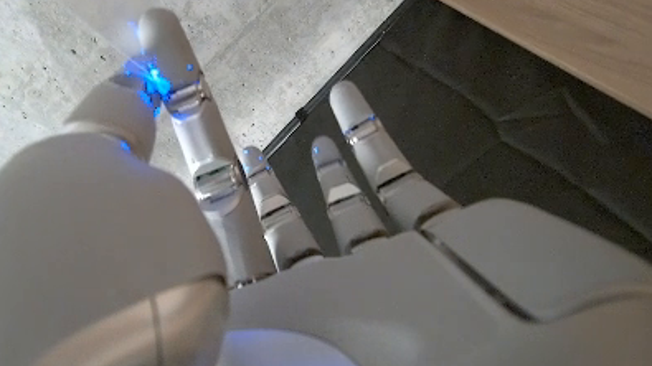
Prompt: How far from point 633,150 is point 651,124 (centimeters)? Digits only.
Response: 3

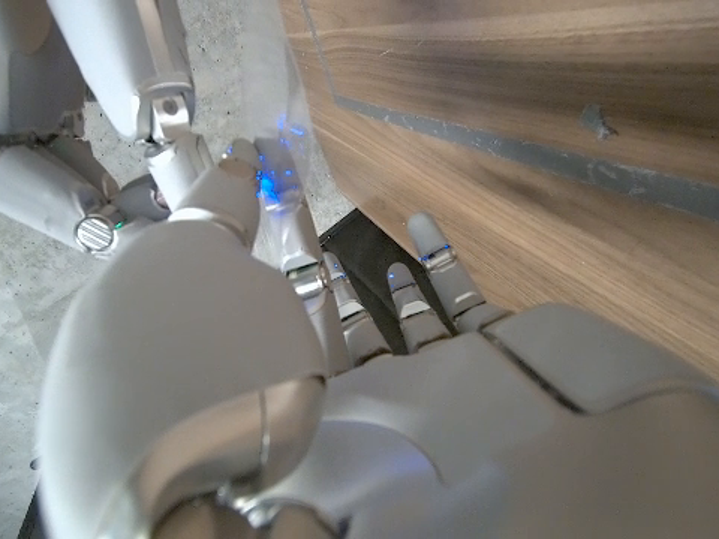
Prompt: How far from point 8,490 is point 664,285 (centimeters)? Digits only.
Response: 138

